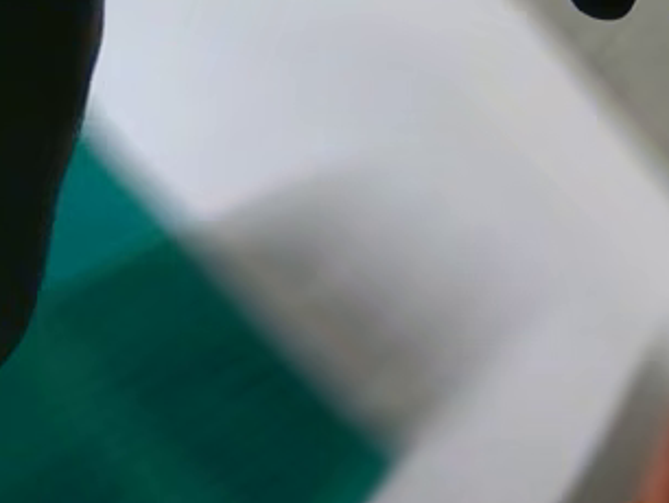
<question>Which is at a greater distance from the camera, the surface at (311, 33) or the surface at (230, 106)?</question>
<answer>surface at (311, 33)</answer>
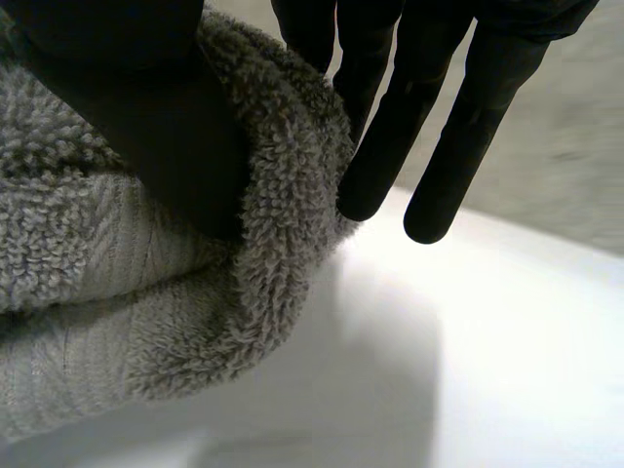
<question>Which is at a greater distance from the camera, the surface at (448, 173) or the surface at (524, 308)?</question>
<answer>surface at (524, 308)</answer>
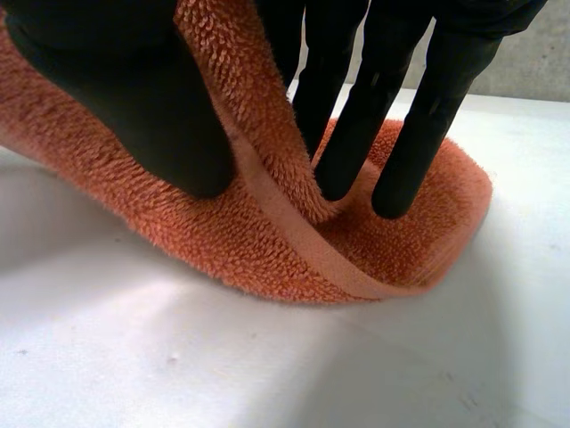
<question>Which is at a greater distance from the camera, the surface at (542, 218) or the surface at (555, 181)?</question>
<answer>surface at (555, 181)</answer>
